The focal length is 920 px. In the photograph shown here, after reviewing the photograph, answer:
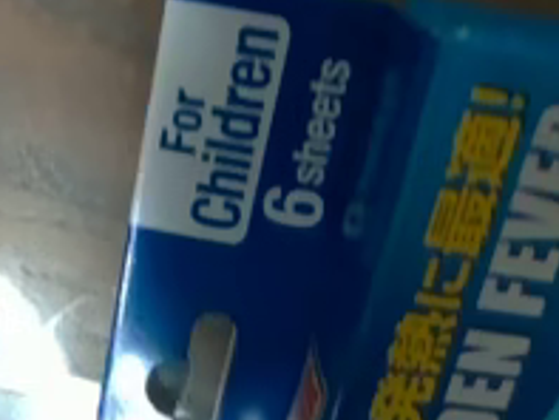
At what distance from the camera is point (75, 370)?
0.120 meters

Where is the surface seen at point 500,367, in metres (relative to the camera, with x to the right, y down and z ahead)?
(0.020, 0.015, 0.088)

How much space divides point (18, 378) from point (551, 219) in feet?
0.235

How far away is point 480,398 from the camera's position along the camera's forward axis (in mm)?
88

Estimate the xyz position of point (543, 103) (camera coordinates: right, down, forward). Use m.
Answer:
(0.022, -0.009, 0.083)

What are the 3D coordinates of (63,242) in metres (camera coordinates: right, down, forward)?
(-0.028, 0.004, 0.116)

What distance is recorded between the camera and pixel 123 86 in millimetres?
111

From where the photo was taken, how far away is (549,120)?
8.3 cm

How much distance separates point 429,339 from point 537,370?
10 millimetres

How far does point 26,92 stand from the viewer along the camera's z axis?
111 mm

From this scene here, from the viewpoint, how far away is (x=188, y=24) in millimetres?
95

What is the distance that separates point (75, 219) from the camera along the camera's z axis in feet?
0.377

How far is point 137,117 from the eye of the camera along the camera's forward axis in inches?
4.41

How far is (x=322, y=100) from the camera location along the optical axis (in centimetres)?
9.7
